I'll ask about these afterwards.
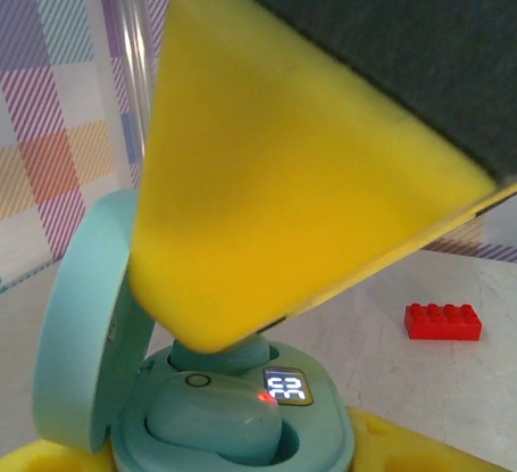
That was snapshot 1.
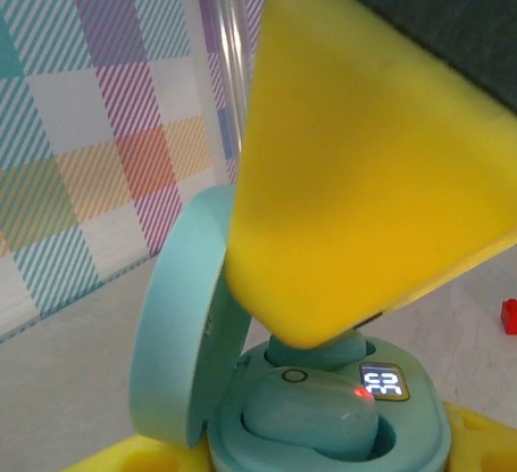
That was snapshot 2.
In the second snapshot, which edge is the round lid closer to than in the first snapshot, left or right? right
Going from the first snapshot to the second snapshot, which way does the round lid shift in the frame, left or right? right
